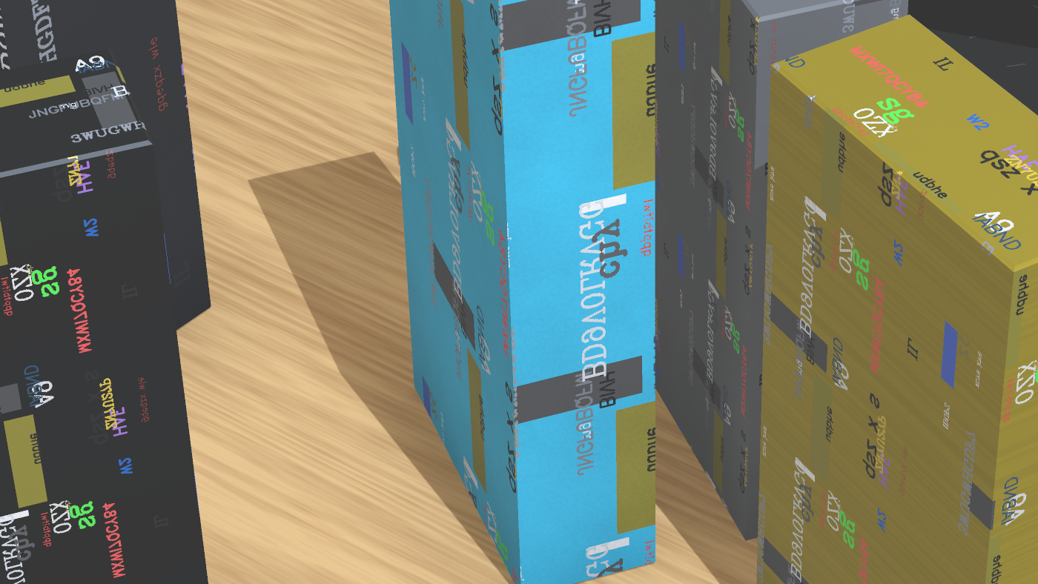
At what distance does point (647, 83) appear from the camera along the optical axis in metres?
0.708

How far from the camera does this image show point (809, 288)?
2.283 ft

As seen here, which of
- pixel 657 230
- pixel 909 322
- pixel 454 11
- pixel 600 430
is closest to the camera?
pixel 909 322

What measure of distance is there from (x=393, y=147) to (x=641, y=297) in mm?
225

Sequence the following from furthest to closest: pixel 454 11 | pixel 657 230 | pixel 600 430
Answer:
pixel 657 230, pixel 600 430, pixel 454 11

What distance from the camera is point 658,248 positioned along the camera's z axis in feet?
2.708

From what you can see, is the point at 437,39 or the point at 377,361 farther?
the point at 377,361

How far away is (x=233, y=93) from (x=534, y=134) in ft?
0.961

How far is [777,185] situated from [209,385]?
0.765ft

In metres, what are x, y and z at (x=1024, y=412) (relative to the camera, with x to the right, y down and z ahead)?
(0.106, 0.025, 0.643)

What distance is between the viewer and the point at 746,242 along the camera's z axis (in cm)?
75.2

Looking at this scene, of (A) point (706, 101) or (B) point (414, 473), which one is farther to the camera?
(B) point (414, 473)

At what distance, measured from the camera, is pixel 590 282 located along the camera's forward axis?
0.739 m

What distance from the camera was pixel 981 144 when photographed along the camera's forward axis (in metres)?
0.649

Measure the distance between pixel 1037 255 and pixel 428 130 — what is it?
0.670 feet

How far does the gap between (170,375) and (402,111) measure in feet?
0.420

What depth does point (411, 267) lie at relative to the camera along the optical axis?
83.1 centimetres

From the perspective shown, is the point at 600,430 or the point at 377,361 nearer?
the point at 600,430

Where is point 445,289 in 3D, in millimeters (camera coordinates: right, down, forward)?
(-19, -1, 797)

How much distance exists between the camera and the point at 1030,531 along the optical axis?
0.668 meters

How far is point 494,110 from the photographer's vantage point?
70.6 cm

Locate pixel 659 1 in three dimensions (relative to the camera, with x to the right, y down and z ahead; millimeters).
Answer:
(36, -74, 776)

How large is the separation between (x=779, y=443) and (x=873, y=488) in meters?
0.040
